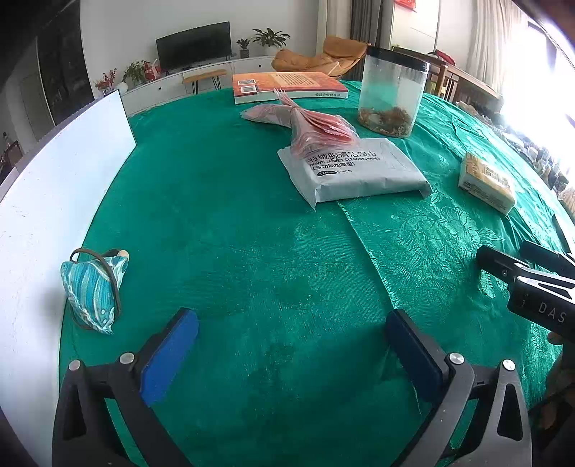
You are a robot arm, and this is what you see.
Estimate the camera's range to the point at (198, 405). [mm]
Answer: 82 millimeters
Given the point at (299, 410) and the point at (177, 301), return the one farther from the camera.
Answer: the point at (177, 301)
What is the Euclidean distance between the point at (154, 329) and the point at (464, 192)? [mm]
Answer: 299 millimeters
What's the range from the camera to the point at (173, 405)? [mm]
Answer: 80 millimeters
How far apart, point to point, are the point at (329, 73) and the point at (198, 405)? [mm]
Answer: 1963 millimeters
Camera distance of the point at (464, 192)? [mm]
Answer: 181 millimeters
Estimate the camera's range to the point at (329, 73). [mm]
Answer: 1348 millimeters
